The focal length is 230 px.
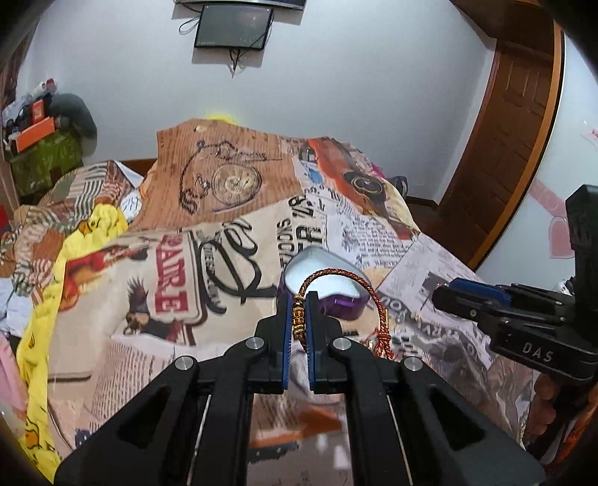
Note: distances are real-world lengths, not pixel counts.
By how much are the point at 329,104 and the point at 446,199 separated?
1470 millimetres

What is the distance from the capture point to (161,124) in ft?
3.563

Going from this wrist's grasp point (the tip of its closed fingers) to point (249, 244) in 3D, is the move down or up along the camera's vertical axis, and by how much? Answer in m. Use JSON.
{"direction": "up", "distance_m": 0.029}

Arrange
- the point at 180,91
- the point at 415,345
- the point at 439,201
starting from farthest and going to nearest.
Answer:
the point at 439,201
the point at 180,91
the point at 415,345

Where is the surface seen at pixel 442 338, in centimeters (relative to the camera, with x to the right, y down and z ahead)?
(16.7, 11.3, 21.2)

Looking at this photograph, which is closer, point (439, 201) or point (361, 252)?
point (361, 252)

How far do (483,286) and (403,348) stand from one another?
4.42 inches

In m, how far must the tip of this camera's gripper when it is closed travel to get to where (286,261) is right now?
0.165

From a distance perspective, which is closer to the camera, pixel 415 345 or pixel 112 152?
pixel 415 345

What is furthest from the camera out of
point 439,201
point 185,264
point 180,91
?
point 439,201

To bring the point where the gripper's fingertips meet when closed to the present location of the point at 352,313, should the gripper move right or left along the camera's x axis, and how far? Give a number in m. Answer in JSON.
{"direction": "right", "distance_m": 0.058}

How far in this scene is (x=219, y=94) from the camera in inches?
42.73

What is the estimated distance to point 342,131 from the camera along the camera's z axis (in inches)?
56.42

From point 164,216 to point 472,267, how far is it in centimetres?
148.1

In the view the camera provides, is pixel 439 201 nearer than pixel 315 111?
No

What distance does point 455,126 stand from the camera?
5.036ft

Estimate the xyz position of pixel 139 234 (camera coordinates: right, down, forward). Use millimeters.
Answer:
(-306, -11, 365)

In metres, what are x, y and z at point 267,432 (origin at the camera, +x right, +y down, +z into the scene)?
(-0.024, 0.145, 0.128)

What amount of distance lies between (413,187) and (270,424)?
2187 mm

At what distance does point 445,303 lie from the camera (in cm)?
13.7

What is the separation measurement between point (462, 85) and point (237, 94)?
72.40 inches

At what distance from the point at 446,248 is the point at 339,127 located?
129.2cm

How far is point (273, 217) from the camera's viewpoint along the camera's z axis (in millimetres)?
374

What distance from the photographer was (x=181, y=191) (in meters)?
0.495

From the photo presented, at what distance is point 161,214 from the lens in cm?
46.3

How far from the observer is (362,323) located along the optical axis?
0.787 ft

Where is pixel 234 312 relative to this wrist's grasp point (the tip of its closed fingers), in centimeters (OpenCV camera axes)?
(-7.2, 4.5, 10.8)
